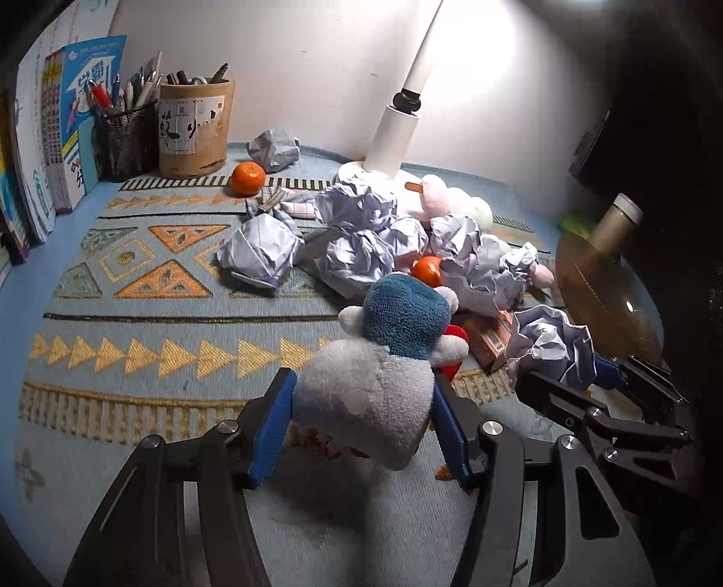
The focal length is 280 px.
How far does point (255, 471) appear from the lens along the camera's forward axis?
0.202 ft

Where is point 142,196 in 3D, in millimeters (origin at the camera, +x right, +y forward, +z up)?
(-249, 231, 121)

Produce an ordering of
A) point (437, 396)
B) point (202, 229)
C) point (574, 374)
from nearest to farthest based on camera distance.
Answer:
point (437, 396), point (574, 374), point (202, 229)

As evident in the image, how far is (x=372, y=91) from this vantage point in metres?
0.319

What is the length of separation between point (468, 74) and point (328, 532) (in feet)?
1.832

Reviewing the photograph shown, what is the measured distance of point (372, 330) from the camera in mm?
105

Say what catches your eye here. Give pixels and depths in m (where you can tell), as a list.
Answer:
- mesh pen cup [124,142]
- woven tablecloth [149,289]: 0.168 m
- plush penguin [375,384]: 0.095 m

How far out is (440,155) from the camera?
0.425 meters

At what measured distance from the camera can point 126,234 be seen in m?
0.191

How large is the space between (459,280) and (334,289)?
3.90 inches

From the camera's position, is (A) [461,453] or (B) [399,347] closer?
(A) [461,453]

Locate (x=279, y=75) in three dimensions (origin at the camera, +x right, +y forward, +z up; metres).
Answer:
(-0.107, 0.271, 0.305)

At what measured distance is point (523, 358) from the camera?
0.122 m

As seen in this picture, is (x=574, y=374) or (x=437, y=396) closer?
(x=437, y=396)

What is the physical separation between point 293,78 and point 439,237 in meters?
0.294

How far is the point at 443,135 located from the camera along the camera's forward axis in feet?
1.294

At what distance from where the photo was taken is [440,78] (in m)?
0.312

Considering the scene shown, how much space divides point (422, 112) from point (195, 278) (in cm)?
39.9
